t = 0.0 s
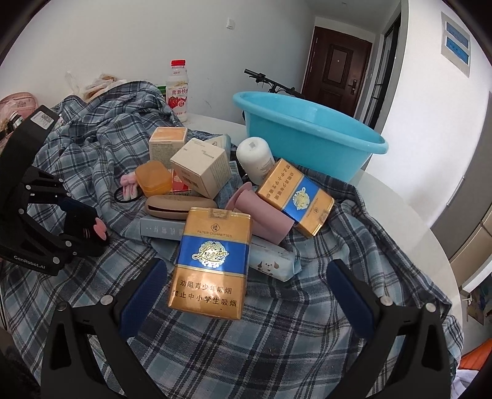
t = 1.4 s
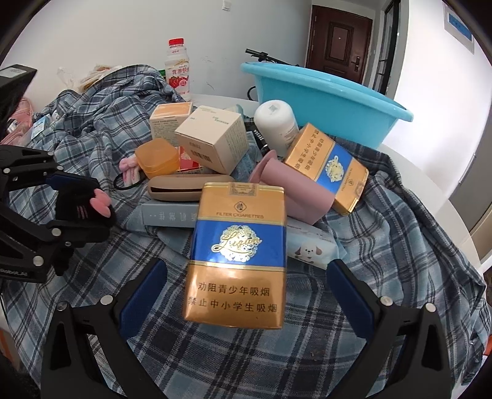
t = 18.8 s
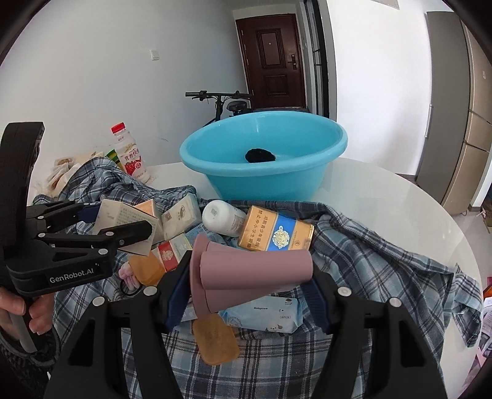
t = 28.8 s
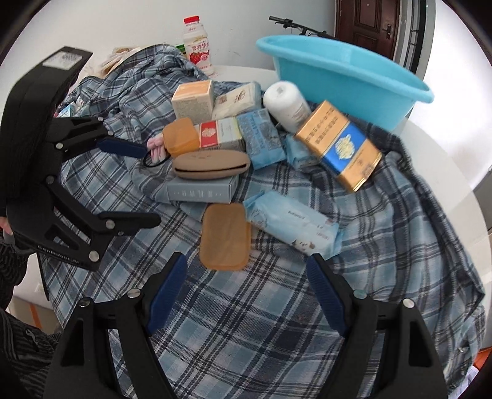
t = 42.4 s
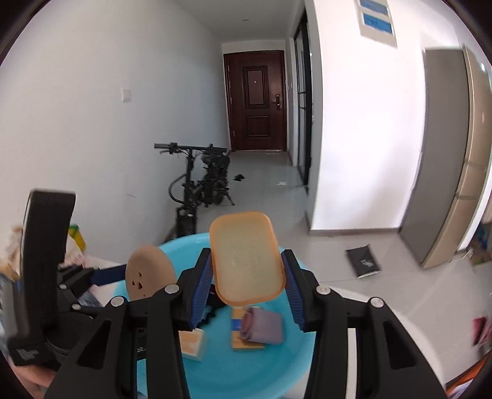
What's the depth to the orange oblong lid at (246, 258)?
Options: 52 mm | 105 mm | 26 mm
105 mm
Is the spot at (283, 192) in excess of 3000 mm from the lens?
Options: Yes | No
No
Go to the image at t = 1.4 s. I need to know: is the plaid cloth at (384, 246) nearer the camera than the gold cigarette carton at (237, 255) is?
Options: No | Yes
No
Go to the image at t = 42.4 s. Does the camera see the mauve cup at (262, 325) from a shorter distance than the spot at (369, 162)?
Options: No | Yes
Yes
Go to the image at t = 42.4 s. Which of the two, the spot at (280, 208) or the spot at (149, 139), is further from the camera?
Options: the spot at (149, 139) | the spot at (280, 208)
the spot at (280, 208)
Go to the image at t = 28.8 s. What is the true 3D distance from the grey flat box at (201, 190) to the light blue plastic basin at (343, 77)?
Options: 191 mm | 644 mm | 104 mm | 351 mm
191 mm
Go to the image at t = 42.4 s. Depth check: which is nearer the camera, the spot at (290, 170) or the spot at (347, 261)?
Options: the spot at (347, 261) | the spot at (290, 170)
the spot at (347, 261)
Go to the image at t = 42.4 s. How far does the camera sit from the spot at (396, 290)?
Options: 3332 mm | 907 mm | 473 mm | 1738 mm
907 mm
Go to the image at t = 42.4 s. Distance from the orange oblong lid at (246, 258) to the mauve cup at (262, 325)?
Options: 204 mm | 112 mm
204 mm
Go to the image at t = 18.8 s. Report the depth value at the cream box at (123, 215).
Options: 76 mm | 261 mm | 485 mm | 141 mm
141 mm
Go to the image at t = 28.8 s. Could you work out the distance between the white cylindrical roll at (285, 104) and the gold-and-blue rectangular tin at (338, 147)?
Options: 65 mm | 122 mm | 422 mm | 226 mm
65 mm
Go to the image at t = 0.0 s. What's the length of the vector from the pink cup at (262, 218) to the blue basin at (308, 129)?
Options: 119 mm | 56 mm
119 mm
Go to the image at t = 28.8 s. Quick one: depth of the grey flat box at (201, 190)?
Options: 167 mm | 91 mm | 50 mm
167 mm
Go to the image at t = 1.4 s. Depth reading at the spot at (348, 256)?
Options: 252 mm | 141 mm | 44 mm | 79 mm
141 mm
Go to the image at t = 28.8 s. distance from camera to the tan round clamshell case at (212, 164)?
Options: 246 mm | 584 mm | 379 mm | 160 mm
160 mm
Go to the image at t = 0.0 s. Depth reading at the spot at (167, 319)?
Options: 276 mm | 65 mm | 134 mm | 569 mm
134 mm
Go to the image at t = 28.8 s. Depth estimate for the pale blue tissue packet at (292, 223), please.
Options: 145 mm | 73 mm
145 mm
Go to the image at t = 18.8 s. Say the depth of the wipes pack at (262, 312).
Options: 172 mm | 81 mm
172 mm
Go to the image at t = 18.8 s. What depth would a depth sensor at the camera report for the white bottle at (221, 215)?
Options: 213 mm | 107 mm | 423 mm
213 mm
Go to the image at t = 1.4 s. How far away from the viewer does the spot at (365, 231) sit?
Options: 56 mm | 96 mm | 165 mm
165 mm
